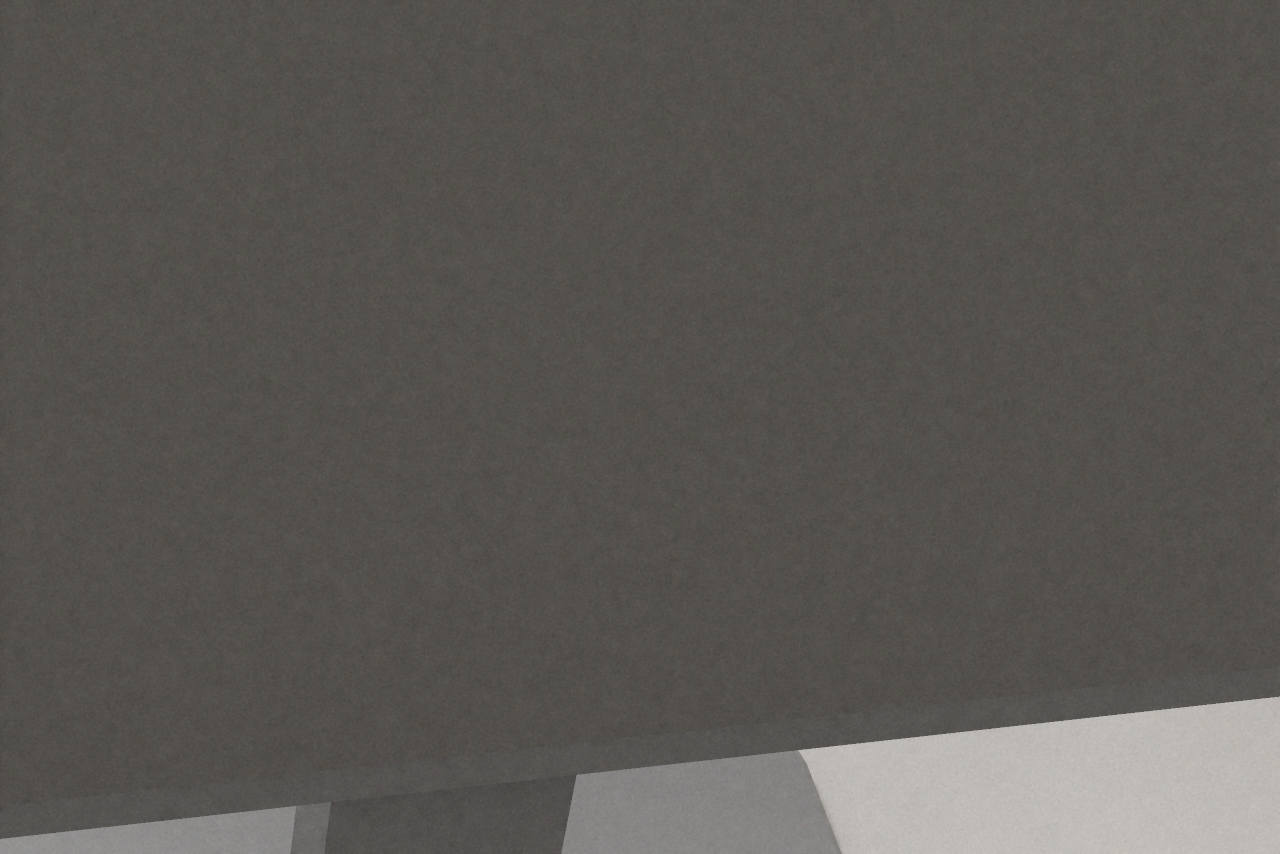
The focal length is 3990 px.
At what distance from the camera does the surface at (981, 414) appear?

I'd say 31.9 in.

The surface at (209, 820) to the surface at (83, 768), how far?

5.0 in

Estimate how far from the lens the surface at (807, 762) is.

39.1 in.

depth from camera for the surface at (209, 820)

I'd say 37.0 in.

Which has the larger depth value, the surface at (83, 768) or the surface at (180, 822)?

That would be the surface at (180, 822).

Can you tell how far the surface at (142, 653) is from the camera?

I'd estimate 31.3 in.

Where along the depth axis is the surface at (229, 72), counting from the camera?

I'd estimate 27.4 in.

